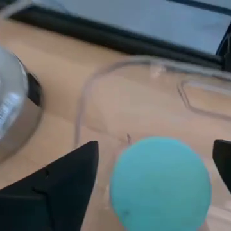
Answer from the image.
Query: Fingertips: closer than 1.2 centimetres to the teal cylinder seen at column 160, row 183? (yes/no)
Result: no
